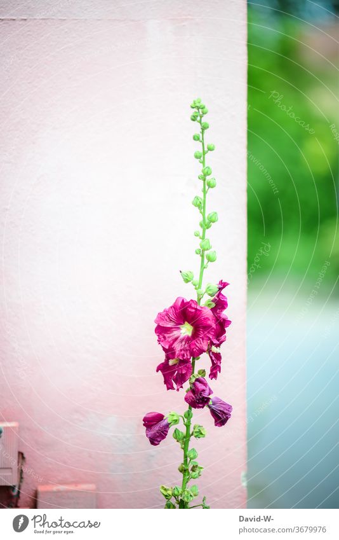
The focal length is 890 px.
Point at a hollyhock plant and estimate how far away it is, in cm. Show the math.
Position in the image: (191, 343)
Opposite edges: (181, 508), (204, 104)
Size in pixels = √((204 − 181)² + (508 − 104)²) = 405 px
True size ≈ 68.8 cm
Depth = focal length × true size / size in pixels = 890 × 68.8 / 405 = 151.2 cm
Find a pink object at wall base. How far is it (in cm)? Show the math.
Position in the image: (66, 496)
Opposite edges: (37, 497), (96, 495)
Size in pixels = √((96 − 37)² + (497 − 495)²) = 59 px
True size ≈ 11.3 cm
Depth = focal length × true size / size in pixels = 890 × 11.3 / 59 = 170.5 cm
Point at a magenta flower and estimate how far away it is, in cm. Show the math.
Position in the image: (185, 329)
Opposite edges: (163, 348), (218, 293)
Size in pixels = √((218 − 163)² + (348 − 293)²) = 78 px
True size ≈ 13.1 cm
Depth = focal length × true size / size in pixels = 890 × 13.1 / 78 = 149.5 cm
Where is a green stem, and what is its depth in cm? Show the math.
Position in the image: (200, 283)
Opposite edges: (185, 506), (200, 115)
Size in pixels = √((200 − 185)² + (506 − 115)²) = 391 px
True size ≈ 68.1 cm
Depth = focal length × true size / size in pixels = 890 × 68.1 / 391 = 155.0 cm
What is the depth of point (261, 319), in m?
1.759
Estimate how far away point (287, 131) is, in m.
1.774
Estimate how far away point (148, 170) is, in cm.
172.5
